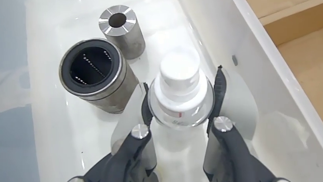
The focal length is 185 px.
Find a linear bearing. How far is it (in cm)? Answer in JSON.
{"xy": [96, 73], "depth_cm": 17.6}
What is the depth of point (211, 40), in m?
0.204
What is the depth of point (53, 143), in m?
0.189
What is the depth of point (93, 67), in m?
0.169
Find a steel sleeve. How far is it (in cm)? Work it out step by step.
Location: (121, 31)
Edges: (108, 7), (140, 54)
Span in the image = √((140 − 108)² + (54 − 7)²) = 57 px
True span ≈ 5.9 cm
Depth = focal length × true span ÷ span in the image = 185 × 5.9 ÷ 57 = 19.1 cm
